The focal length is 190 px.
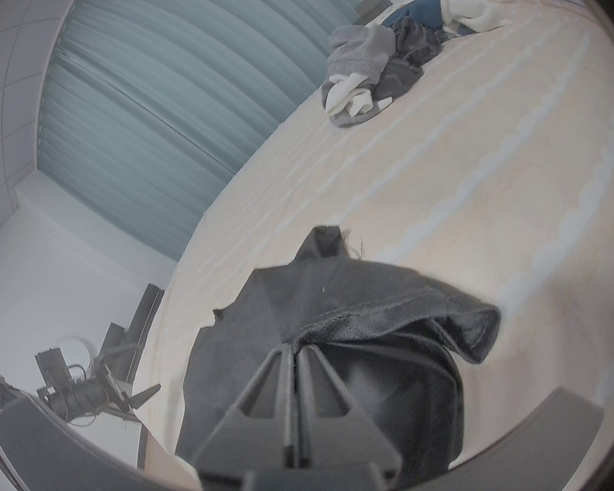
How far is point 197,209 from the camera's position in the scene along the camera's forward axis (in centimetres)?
178.4

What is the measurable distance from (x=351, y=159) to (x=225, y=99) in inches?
58.51

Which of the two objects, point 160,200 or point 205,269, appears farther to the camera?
point 160,200

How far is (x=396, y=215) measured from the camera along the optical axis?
154 millimetres

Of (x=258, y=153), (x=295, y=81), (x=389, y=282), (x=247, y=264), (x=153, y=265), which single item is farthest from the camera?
(x=153, y=265)

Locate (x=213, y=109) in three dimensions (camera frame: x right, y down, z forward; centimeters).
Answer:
(-70.4, -105.6, 118.2)

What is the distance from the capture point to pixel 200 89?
1.052 metres

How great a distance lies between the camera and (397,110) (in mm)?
230

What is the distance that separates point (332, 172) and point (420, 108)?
0.149 meters

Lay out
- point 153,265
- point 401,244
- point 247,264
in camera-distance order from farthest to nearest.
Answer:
point 153,265
point 247,264
point 401,244

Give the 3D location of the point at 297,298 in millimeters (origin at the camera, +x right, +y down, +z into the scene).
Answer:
(-7, 41, 146)

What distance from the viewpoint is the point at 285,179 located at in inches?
15.50

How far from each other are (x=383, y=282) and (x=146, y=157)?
2104 millimetres

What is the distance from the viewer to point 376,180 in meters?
0.193

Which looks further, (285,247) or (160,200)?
(160,200)

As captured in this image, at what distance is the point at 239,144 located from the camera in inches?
55.73

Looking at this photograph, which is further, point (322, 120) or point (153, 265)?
point (153, 265)

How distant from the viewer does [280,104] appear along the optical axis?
1233 millimetres

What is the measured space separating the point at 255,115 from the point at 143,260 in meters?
2.157

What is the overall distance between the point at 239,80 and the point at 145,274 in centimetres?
231.5

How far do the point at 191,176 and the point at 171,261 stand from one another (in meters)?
1.356

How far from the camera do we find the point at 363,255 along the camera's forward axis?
0.159m

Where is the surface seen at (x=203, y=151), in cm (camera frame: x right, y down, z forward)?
(-88.0, -80.9, 140.0)
